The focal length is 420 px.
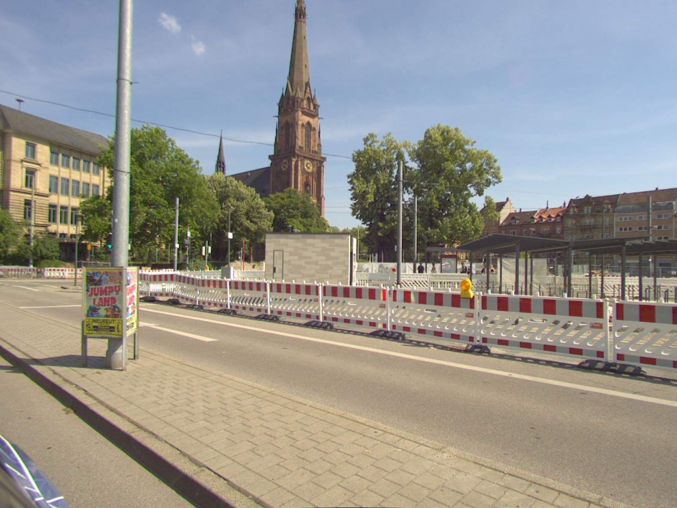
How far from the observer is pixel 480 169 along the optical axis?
5383cm

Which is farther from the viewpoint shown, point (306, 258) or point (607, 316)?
point (306, 258)

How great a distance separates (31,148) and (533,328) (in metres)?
74.6

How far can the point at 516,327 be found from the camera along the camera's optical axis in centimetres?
1194

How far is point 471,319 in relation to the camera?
45.4ft

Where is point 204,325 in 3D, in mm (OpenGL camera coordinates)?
(-3379, -1747, -10825)

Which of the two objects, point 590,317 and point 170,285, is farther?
point 170,285

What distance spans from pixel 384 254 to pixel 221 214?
2605cm

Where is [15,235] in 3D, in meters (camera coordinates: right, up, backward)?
(-40.82, 2.32, -55.16)

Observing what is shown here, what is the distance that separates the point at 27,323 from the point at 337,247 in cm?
1089

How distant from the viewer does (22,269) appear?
49547 mm

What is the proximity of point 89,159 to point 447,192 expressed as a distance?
59.3 metres

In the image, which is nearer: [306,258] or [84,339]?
[84,339]

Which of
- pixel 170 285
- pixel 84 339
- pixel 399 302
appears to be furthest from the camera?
pixel 170 285

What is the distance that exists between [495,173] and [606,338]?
50.4m

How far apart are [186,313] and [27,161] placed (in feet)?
212

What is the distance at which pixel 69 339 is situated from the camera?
7644 mm

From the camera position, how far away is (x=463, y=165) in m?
56.7

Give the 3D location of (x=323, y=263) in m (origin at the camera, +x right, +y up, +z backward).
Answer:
(-0.60, -0.40, -18.05)

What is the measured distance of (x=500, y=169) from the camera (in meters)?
54.3

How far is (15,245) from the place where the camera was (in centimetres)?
5471

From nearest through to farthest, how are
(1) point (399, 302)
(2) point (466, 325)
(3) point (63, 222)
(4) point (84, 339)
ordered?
(4) point (84, 339) → (1) point (399, 302) → (2) point (466, 325) → (3) point (63, 222)

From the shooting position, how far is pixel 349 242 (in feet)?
59.2
